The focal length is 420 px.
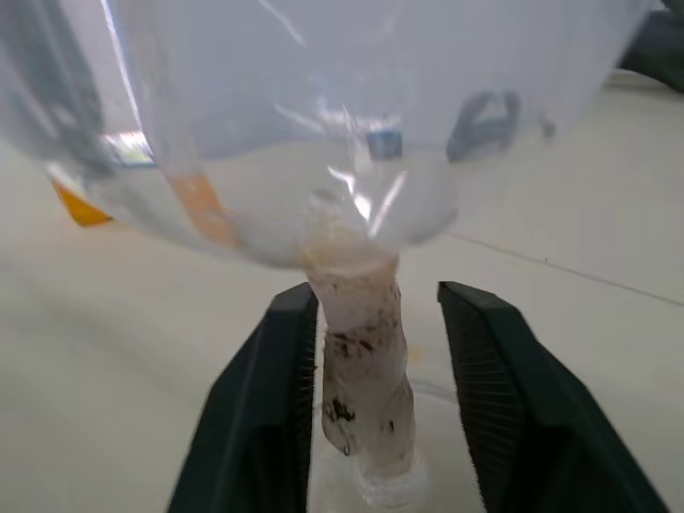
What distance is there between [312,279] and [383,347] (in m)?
0.019

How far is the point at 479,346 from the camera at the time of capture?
76mm

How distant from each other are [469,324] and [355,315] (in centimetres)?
2.3

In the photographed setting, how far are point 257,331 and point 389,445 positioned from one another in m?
0.044

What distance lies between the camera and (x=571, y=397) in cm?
6.2

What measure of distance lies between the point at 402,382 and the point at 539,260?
16.3 centimetres

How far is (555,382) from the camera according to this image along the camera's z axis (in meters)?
0.063

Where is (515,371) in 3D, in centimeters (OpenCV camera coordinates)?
(2.8, 1.8, 6.4)

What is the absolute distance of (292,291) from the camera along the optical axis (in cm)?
8.4

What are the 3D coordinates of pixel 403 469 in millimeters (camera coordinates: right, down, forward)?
(17, 53, 103)

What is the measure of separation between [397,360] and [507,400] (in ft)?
0.080

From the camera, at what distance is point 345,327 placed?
0.079 metres

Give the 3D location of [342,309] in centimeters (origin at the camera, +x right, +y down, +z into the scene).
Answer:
(0.1, 1.0, 7.8)

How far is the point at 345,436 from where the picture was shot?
0.091m

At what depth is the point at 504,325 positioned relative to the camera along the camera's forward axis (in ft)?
0.239

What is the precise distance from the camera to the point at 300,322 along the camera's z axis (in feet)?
0.241

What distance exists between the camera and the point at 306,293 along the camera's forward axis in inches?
3.26
